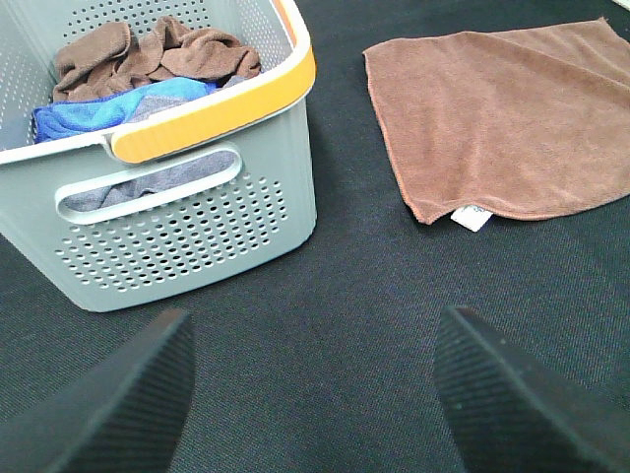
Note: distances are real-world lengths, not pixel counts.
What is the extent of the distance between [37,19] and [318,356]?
492 millimetres

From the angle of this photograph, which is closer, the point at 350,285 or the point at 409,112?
the point at 350,285

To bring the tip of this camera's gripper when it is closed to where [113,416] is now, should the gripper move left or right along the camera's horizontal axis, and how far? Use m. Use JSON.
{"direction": "left", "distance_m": 0.031}

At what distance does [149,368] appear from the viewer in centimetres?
9.1

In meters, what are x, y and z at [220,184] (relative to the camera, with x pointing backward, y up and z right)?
(-0.347, 0.021, -0.066)

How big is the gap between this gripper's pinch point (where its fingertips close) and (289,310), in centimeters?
29.3

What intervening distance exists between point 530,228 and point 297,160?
225 mm

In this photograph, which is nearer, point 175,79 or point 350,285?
point 350,285

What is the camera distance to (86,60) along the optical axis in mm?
556

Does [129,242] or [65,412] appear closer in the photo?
[65,412]

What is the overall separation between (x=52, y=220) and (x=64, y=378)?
0.472 feet

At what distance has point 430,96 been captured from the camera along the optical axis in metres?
0.58

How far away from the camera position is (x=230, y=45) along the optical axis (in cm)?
57.5

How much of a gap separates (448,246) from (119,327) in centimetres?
29.4

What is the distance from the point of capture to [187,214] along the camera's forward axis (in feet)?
1.17

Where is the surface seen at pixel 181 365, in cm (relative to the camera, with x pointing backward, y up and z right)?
(-10.9, -3.4, -2.9)

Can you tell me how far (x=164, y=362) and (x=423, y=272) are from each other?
347mm

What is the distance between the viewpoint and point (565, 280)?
1.324ft

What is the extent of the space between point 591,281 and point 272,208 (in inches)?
10.50

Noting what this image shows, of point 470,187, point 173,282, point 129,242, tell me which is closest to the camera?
point 129,242

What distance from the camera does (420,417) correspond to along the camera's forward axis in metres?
0.34

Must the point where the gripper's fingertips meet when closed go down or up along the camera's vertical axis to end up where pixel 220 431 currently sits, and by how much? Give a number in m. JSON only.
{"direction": "down", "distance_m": 0.124}

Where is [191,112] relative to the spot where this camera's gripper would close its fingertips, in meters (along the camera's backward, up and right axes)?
(-0.169, 0.092, -0.072)

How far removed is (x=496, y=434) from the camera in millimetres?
89

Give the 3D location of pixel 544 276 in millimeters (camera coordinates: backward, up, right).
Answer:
(-408, -51, 193)

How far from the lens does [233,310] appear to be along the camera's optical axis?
1.362 feet

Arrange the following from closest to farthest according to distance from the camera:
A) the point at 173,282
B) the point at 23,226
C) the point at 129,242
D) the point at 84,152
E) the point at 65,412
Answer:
the point at 65,412 → the point at 84,152 → the point at 23,226 → the point at 129,242 → the point at 173,282
